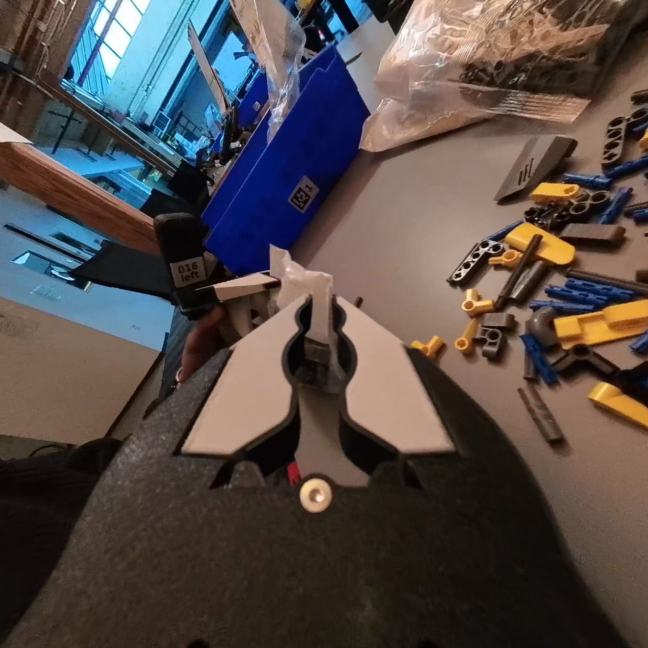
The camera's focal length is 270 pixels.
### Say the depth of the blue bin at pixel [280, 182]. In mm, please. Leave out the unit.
355

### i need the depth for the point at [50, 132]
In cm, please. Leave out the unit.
497.7

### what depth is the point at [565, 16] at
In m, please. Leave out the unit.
0.169

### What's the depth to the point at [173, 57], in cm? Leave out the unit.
490.5

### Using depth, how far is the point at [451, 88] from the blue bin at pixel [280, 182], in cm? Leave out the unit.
20.8

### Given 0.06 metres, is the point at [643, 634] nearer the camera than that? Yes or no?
No.

